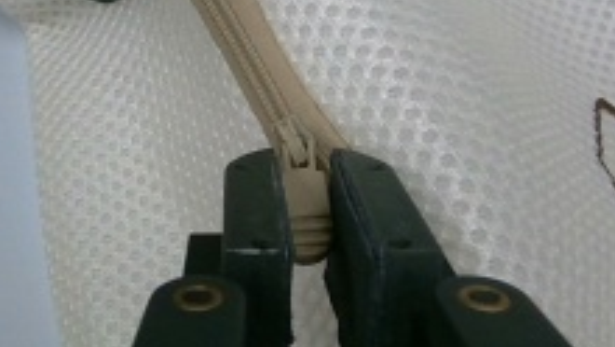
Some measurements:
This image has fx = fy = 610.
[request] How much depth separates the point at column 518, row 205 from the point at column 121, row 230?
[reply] 1.1 in
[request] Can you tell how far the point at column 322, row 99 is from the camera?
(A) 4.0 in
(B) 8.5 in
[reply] (A) 4.0 in
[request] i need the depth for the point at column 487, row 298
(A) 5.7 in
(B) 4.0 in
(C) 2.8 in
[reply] (C) 2.8 in
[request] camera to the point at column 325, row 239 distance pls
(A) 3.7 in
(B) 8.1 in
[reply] (A) 3.7 in
